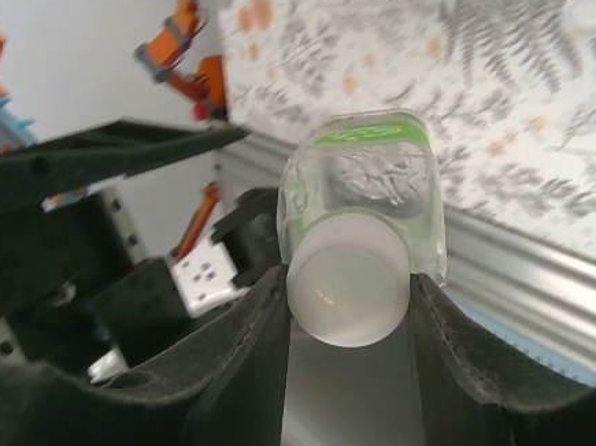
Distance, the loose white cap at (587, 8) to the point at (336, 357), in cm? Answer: 52.5 cm
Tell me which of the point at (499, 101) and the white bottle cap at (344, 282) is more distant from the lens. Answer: the point at (499, 101)
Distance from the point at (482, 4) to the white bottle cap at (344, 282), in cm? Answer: 32.1 cm
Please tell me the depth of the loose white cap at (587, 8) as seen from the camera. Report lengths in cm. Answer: 31.8 cm
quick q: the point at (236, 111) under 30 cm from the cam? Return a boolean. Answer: false
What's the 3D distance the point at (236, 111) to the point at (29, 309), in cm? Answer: 53.0 cm
